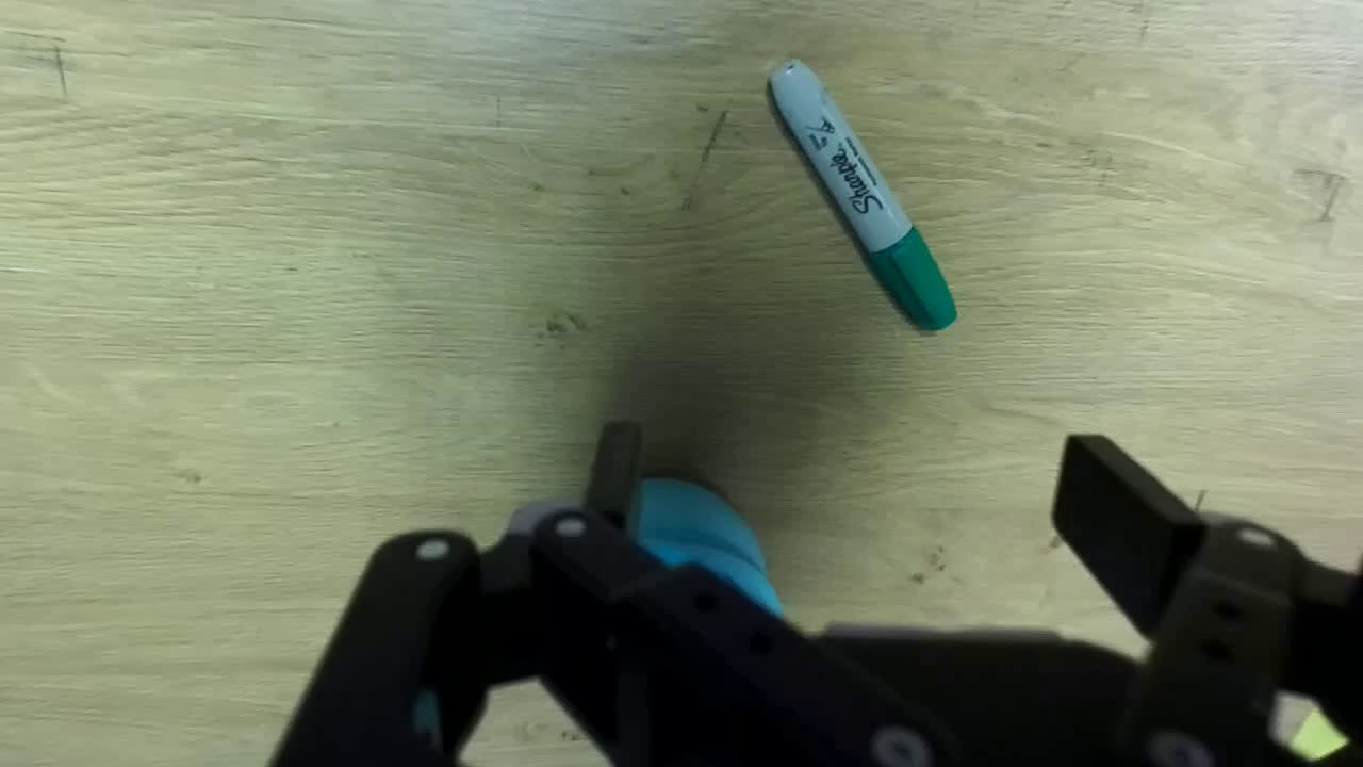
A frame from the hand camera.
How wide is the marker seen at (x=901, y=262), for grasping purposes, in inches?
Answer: 0.8 in
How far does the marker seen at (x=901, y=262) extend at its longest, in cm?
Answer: 13.1 cm
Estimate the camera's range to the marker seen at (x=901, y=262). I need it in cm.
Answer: 32.5 cm
